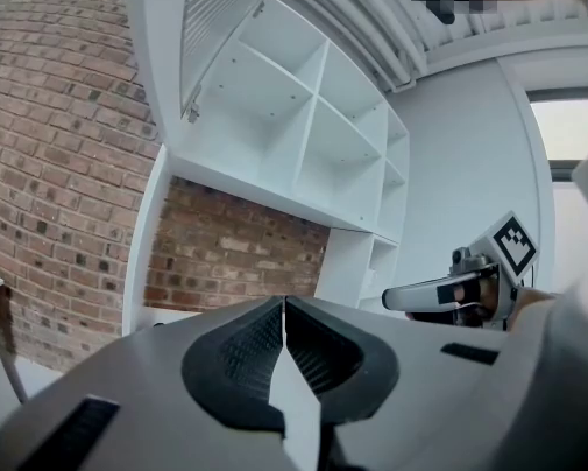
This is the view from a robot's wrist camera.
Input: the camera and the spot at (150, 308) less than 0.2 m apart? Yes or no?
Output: no
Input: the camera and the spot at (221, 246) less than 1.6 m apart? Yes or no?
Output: yes
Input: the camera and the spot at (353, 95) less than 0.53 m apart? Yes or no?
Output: no
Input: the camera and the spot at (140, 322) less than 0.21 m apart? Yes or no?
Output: no
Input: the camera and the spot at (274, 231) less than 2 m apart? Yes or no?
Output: yes
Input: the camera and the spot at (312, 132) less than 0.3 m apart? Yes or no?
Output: no
